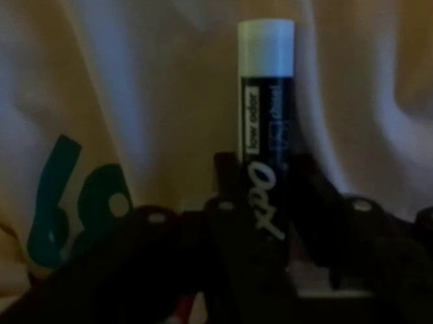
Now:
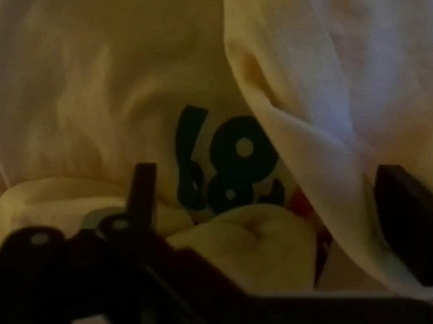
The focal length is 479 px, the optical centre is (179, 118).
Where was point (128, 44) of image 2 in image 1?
[14, 45]
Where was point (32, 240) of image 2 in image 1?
on the gripper
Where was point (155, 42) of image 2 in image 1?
[44, 48]
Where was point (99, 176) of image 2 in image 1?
out of view
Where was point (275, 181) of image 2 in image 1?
hidden
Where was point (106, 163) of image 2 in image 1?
out of view
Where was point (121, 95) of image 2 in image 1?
out of view
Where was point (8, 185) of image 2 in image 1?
out of view
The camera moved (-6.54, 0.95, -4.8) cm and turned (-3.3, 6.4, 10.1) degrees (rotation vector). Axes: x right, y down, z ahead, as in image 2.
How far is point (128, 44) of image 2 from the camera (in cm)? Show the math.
Match in image 1: (14, 45)
Lens distortion: small
With the camera's turn undone = (14, 45) rotated by (3.3, -6.4, -10.1) degrees = (-64, 49)
Disparity in x = -64 - 128 = -192 px
Pixels from centre = -64 - 179 = -243 px
Depth = (focal length · move right - pixels from centre · move ahead) / disparity = (479 · (-6.54) - (-243) · (-4.8)) / (-192) = (-3132.66 - 1166.4) / (-192) = -4299.06 / (-192) = 22.4 cm
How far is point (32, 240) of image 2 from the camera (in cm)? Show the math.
Match in image 1: it moves with the camera, so can't triangulate
Depth ≈ 10.9 cm
